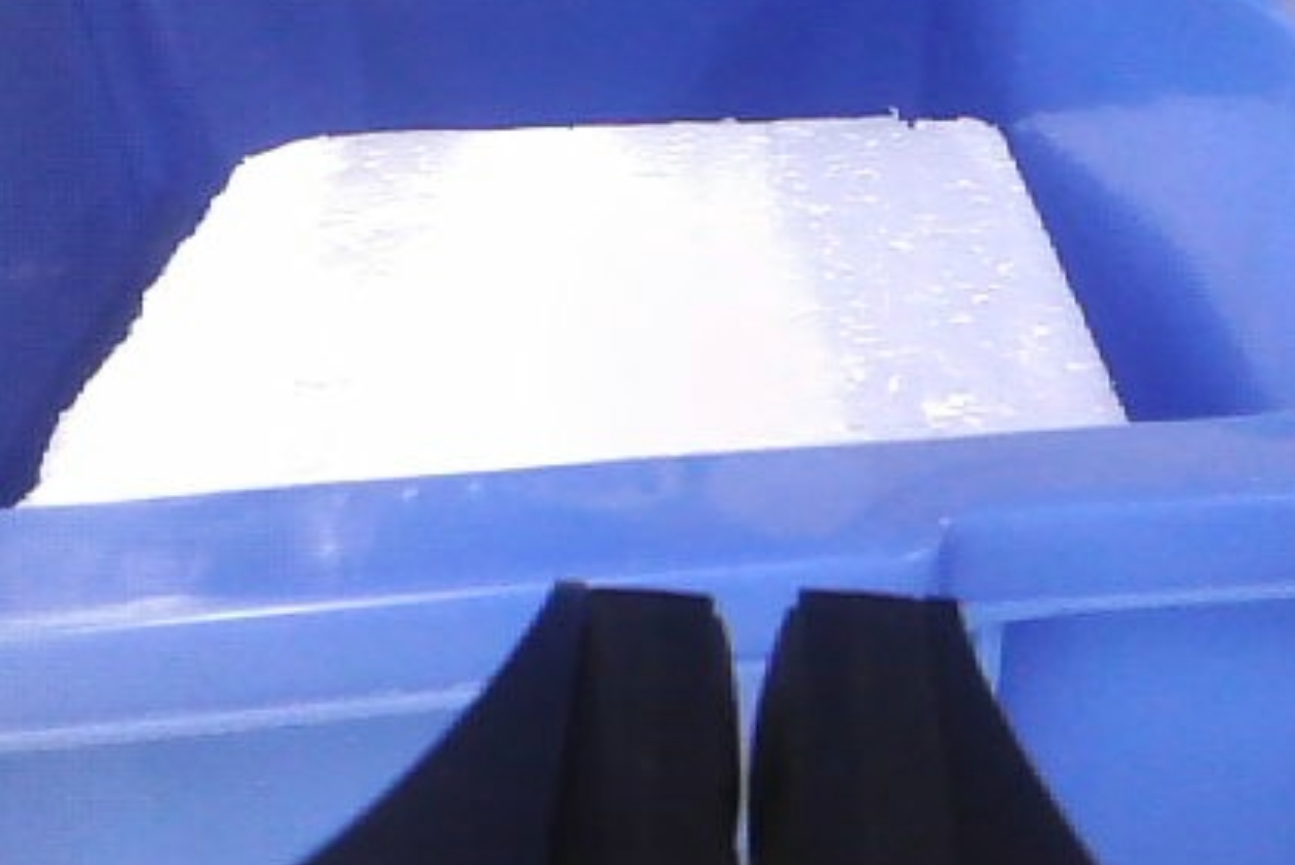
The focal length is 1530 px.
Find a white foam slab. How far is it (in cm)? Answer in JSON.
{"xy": [583, 305], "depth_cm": 40.3}
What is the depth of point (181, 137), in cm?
59.2
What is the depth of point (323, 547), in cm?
17.5
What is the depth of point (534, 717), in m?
0.096
